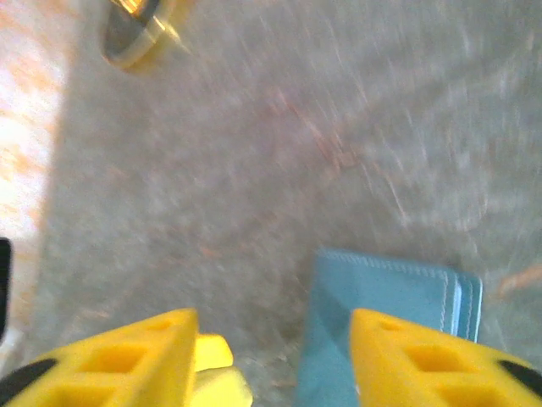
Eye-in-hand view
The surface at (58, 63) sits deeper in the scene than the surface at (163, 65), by 9 inches.
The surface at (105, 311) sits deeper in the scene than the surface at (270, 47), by 3 inches.
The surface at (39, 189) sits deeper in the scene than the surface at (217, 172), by 10 inches.
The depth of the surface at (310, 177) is 8 inches.
